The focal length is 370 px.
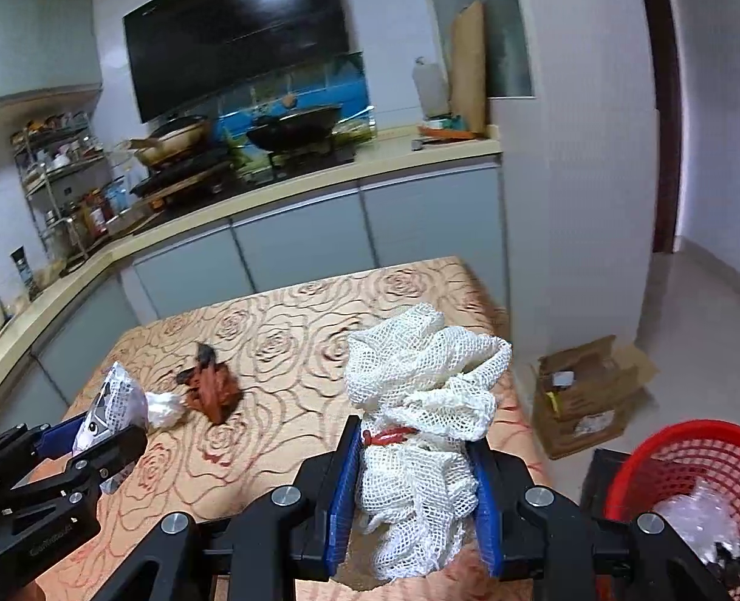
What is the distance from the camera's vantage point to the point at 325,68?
1.234 m

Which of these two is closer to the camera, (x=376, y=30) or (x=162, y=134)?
(x=162, y=134)

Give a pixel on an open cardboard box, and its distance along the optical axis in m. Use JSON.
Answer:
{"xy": [593, 390], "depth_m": 0.795}

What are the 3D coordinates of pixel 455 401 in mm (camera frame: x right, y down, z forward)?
(21, 25, 88)

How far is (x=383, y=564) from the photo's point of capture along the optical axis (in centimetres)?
7.7

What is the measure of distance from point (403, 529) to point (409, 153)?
0.946 m

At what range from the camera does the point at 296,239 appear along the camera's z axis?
0.991 metres

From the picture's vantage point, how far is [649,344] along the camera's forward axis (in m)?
1.143

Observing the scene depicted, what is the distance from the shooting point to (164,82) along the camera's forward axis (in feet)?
3.568

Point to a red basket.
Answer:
(714, 515)

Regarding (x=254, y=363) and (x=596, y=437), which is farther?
(x=596, y=437)

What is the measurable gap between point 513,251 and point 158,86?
141.0 cm

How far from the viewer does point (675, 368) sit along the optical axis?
3.280 feet

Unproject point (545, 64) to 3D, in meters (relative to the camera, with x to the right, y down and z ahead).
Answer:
(0.319, -0.470, 0.561)

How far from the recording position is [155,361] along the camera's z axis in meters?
0.503

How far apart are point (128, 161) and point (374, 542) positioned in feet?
5.684

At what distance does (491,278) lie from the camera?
1087mm

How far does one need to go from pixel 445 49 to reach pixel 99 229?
1.451 m

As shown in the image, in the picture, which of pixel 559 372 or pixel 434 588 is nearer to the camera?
pixel 434 588
